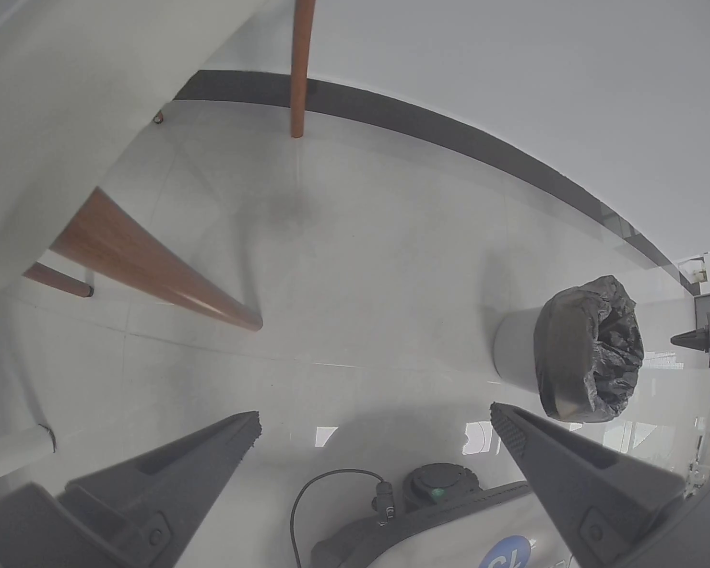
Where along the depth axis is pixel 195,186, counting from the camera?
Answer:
42.3 centimetres
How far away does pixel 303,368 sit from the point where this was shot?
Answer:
41.2 centimetres
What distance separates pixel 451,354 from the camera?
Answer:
46.7 centimetres
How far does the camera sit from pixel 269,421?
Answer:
38.4 centimetres
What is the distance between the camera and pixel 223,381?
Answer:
38.1 centimetres
